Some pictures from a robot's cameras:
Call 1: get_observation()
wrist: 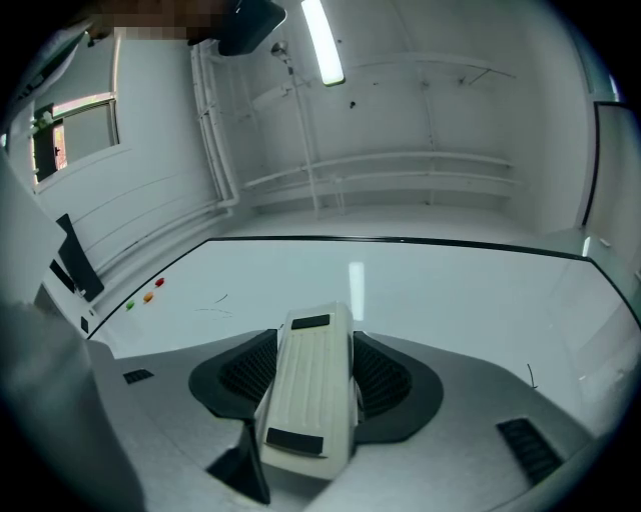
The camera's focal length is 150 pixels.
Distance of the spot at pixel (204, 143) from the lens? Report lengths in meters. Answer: 1.47
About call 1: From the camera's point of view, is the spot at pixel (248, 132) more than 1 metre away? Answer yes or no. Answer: Yes.
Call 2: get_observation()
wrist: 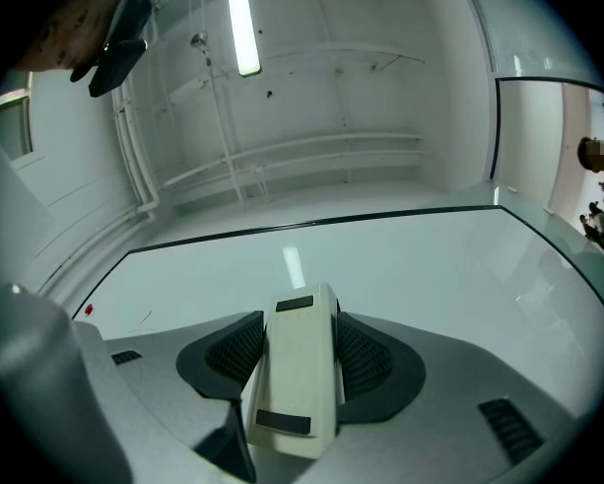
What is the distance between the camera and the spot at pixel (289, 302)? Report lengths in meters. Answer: 0.10
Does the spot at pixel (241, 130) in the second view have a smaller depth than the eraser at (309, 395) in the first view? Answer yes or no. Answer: No.
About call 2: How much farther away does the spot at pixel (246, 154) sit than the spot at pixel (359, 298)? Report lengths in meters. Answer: 1.49
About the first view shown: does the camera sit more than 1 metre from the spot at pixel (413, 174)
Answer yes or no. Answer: Yes.
